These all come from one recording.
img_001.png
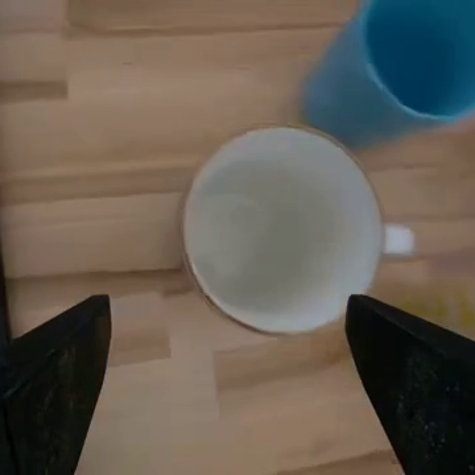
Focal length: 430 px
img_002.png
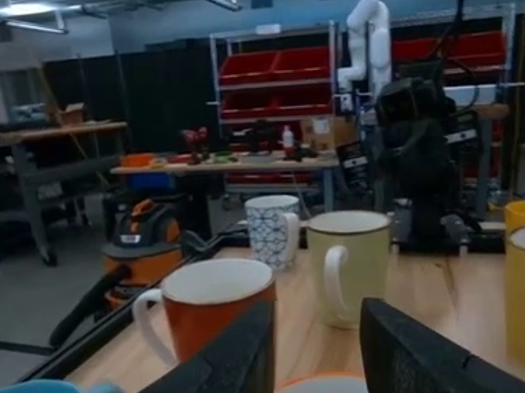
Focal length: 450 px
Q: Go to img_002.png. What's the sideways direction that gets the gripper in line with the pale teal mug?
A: left
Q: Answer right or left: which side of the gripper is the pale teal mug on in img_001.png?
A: right
